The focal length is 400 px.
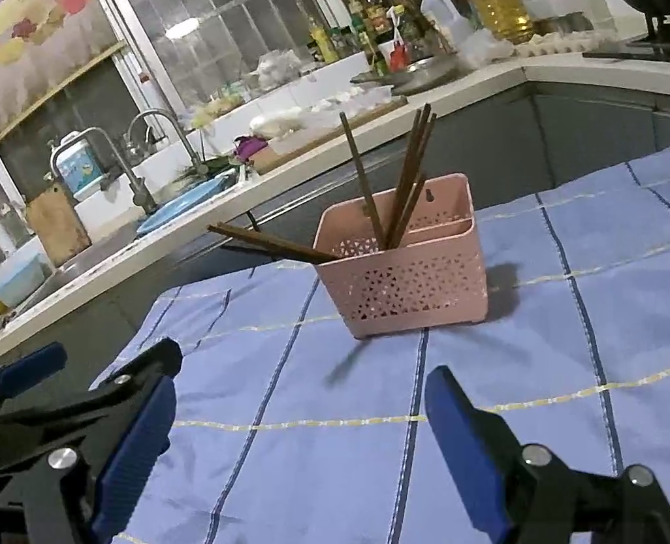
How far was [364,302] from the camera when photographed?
399 millimetres

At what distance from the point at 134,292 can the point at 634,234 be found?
916mm

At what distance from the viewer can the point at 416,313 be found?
1.280ft

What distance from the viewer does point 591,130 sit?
70.2 centimetres

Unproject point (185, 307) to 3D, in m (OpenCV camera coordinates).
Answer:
(-0.259, 0.063, 0.661)

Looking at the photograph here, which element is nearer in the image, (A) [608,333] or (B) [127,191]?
(A) [608,333]

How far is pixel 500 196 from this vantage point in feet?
3.038

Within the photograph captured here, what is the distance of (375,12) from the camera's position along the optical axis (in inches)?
46.10

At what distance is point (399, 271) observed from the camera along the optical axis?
365 mm

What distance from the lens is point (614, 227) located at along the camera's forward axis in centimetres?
38.7

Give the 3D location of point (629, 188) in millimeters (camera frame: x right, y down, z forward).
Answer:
(399, -111, 424)

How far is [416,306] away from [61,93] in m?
1.432

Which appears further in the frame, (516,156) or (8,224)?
(8,224)

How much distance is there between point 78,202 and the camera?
116.9 cm

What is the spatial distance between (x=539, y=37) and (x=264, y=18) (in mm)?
987

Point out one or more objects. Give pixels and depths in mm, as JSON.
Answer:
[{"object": "chopsticks", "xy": [407, 176], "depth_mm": 357}]

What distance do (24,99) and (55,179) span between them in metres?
0.346
